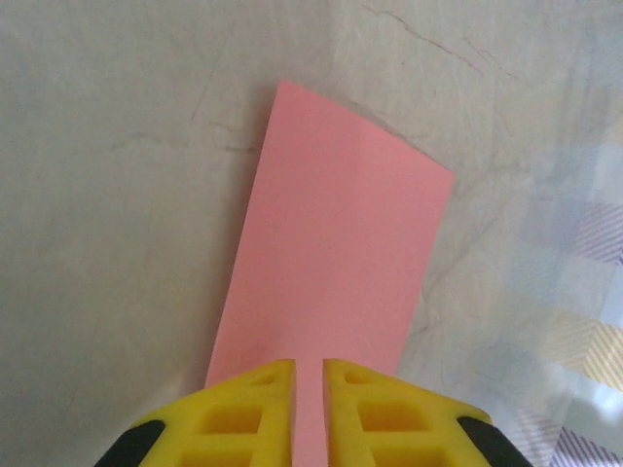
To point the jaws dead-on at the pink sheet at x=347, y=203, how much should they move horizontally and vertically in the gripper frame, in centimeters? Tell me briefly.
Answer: It needs 1.2cm right and 3.0cm up.
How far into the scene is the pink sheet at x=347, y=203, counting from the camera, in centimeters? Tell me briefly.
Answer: The depth is 11.6cm.
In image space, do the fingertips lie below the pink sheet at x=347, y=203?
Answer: Yes.
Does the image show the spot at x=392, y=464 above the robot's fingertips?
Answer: No.
